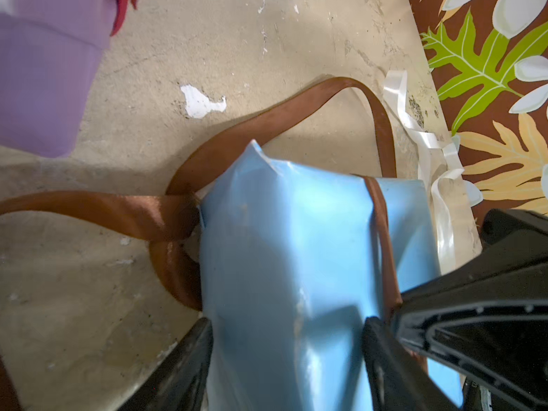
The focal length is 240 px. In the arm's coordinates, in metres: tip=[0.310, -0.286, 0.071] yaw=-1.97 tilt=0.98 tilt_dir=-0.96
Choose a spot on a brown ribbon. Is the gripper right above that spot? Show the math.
Brown ribbon: pixel (159, 219)
Spot straight below the gripper: (290, 331)
Error right in the picture ≈ -0.045 m
Error up in the picture ≈ 0.046 m
Picture right, in the arm's axes = (cos(yaw), sin(yaw)) = (cos(-1.97), sin(-1.97)) = (-0.389, -0.921)
Picture up, in the arm's axes = (-sin(yaw), cos(yaw)) = (0.921, -0.389)
Move = error right * picture right + error up * picture up = -0.045 * (-0.389, -0.921) + 0.046 * (0.921, -0.389) = (0.060, 0.024) m
Goal = tip + move = (0.310, -0.286) + (0.060, 0.024) = (0.370, -0.262) m
Distance to move = sqrt(0.060^2 + 0.024^2) = 0.065 m
Lined up (within 0.02 m)? 0.065 >= 0.02, so no
